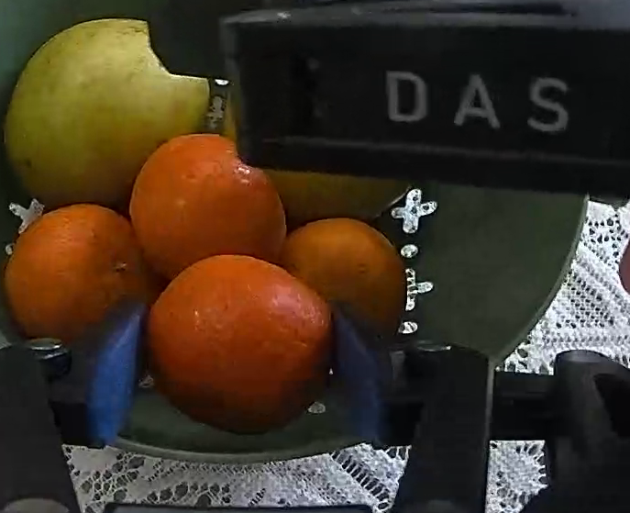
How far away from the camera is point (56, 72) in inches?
7.53

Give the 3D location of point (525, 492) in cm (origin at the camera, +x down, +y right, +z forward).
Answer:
(8.2, 7.3, 21.7)

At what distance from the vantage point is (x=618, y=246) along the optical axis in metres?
0.264

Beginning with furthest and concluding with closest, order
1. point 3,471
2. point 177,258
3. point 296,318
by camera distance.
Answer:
point 177,258, point 296,318, point 3,471

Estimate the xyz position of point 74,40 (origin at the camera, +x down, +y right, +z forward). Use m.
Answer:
(-0.066, -0.074, 0.195)

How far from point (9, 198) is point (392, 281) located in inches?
5.04

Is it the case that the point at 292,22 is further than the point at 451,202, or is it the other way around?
the point at 451,202

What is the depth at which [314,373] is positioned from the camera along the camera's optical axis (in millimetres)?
132

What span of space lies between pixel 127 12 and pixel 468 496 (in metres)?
0.210

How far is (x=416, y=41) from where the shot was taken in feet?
0.243

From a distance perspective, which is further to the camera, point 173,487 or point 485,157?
point 173,487

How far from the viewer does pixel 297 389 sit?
0.129 m

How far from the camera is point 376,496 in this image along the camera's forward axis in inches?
8.23

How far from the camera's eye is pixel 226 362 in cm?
12.6

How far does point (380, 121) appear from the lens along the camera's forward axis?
8.0 cm

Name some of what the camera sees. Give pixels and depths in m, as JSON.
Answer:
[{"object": "orange", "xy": [239, 341], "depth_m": 0.126}]

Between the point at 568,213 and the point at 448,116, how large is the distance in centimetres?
10.4

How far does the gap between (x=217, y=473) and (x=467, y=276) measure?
0.314 ft
